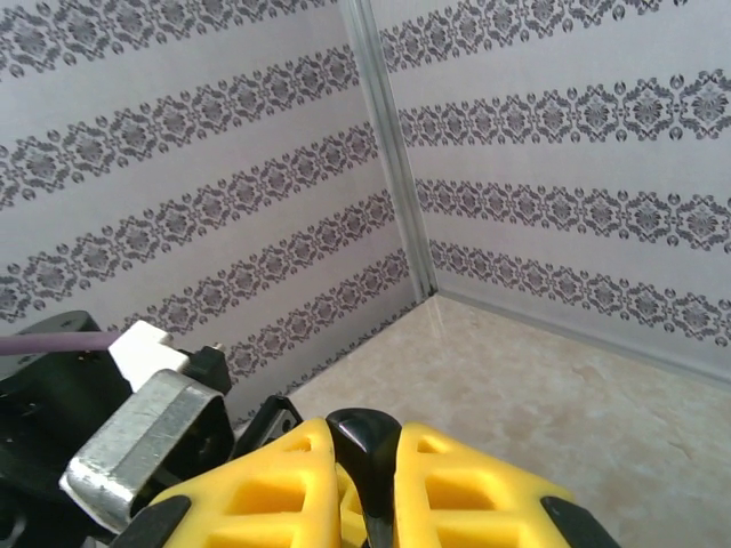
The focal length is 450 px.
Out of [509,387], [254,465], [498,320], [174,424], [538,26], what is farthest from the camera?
[498,320]

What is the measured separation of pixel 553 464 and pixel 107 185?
68.5 centimetres

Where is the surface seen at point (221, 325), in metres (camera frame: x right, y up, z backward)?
(-0.246, -0.080, -0.762)

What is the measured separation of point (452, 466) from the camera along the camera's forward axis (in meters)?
0.073

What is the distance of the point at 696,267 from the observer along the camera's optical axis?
0.550 metres

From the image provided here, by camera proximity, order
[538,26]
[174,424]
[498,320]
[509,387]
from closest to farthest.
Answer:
1. [174,424]
2. [538,26]
3. [509,387]
4. [498,320]

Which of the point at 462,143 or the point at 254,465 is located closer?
the point at 254,465

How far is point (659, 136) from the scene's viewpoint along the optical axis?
0.516 meters

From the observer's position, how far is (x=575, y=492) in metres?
0.493

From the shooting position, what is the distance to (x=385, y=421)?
8.5 cm

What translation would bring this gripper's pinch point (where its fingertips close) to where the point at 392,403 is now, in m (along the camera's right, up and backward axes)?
(0.041, -0.159, -0.605)

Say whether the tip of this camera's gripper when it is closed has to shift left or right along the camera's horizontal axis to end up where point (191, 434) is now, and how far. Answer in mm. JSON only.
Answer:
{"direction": "left", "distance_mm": 53}

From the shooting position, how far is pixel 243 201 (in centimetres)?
73.9

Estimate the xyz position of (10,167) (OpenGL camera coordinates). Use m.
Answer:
(-0.443, 0.139, -0.554)

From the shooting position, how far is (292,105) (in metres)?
0.753

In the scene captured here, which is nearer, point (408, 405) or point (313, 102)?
point (408, 405)

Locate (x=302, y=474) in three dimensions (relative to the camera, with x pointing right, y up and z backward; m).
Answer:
(-0.010, -0.031, -0.071)

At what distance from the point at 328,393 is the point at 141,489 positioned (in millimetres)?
658

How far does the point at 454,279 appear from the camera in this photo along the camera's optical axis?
946 millimetres

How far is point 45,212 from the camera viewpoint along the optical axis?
0.585 meters

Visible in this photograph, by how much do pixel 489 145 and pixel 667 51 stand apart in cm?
27.3

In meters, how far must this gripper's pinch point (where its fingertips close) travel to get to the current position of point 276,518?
0.036

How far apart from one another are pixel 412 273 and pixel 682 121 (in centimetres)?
57.8

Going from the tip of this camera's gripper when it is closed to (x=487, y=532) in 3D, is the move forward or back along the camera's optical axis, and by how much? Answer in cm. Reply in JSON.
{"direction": "back", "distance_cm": 3.5}

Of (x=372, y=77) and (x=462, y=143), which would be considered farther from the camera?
(x=372, y=77)

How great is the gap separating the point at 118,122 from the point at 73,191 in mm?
111

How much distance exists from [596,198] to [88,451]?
64.6 cm
